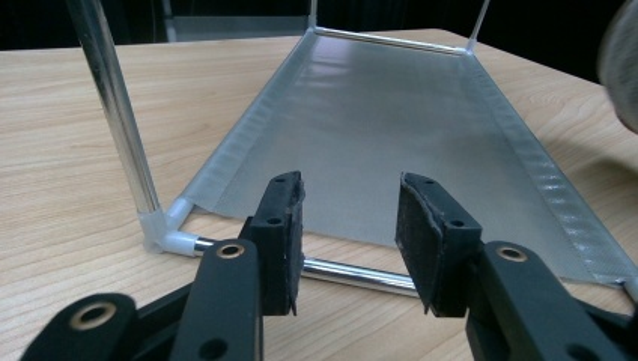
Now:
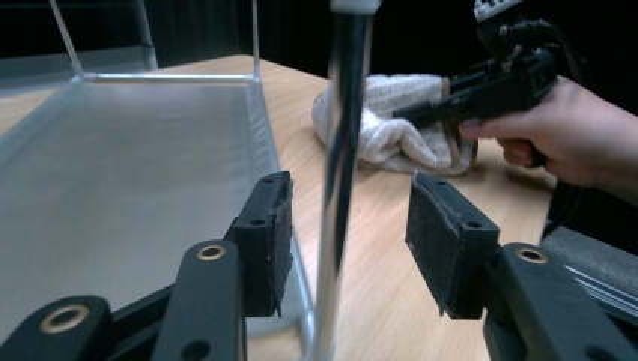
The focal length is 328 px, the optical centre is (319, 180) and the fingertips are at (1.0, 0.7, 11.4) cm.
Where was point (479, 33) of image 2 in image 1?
out of view
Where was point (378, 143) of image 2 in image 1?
out of view
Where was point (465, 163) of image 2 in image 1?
out of view
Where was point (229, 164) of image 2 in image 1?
[477, 122]
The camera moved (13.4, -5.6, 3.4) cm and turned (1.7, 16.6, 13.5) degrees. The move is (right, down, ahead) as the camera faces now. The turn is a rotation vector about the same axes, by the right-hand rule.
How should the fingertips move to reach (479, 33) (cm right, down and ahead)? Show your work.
In image 1: out of view, so can't triangulate
Depth by eye ~ 26.1 cm
Right of the camera = (x - centre x) * depth / focal length = (479 - 319) * 26.1 / 328 = 12.7 cm
Down from the camera = (y - centre y) * depth / focal length = (33 - 180) * 26.1 / 328 = -11.7 cm
From the fingertips = (right, down, depth) - fingertips = (12.7, -11.7, 26.1) - (1.0, 0.7, 11.4) = (11.7, -12.4, 14.7) cm
Would closing now pinch that exact spot? no
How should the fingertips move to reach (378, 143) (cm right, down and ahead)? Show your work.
In image 1: out of view, so can't triangulate
Depth by eye ~ 31.8 cm
Right of the camera = (x - centre x) * depth / focal length = (378 - 319) * 31.8 / 328 = 5.7 cm
Down from the camera = (y - centre y) * depth / focal length = (143 - 180) * 31.8 / 328 = -3.6 cm
From the fingertips = (right, down, depth) - fingertips = (5.7, -3.6, 31.8) - (1.0, 0.7, 11.4) = (4.7, -4.3, 20.4) cm
Would closing now pinch that exact spot? no
